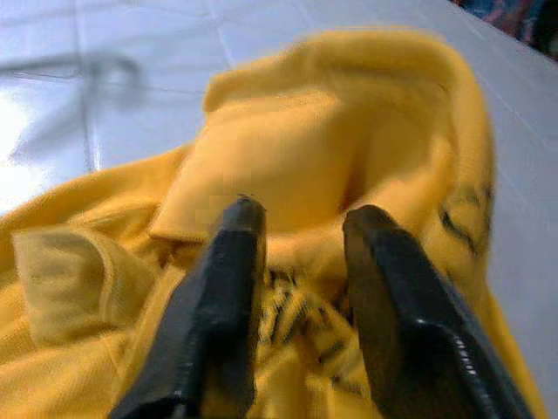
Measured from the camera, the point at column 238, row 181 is 14.5 cm away.
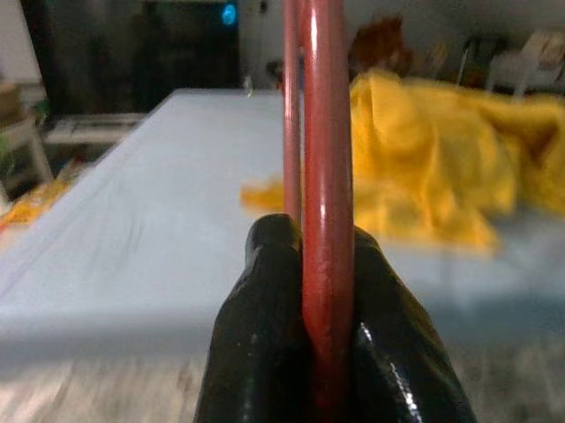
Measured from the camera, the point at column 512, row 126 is 31.4 cm away.
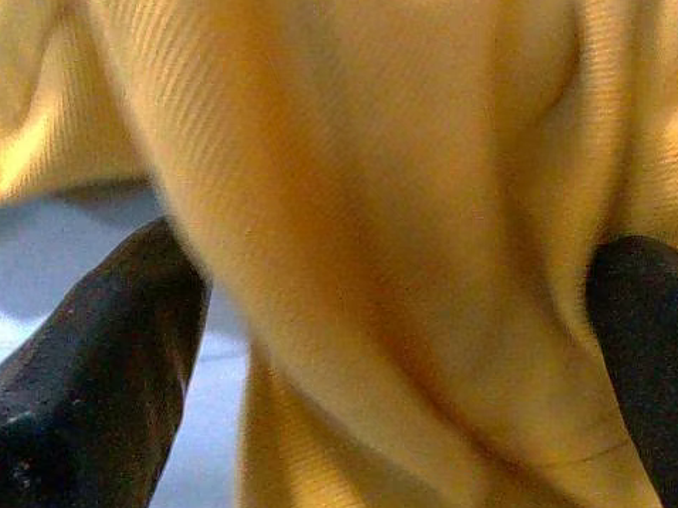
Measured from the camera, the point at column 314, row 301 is 7.1 cm away.
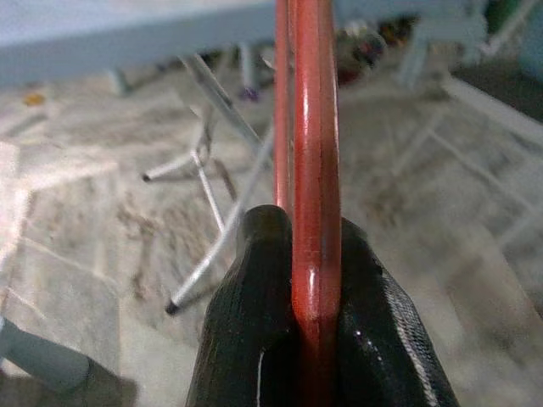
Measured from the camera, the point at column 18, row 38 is 31.1 cm away.
